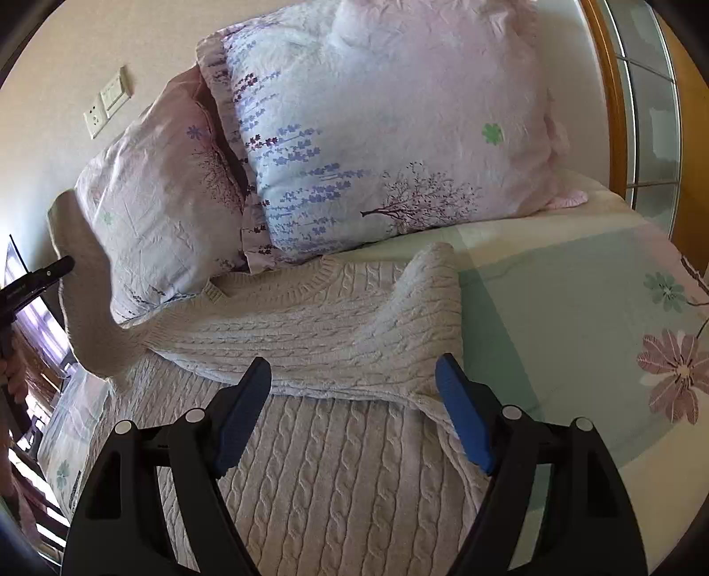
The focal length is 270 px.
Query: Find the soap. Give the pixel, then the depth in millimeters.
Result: No soap in view, so I can't say.
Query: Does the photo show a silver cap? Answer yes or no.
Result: No
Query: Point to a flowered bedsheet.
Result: <576, 310>
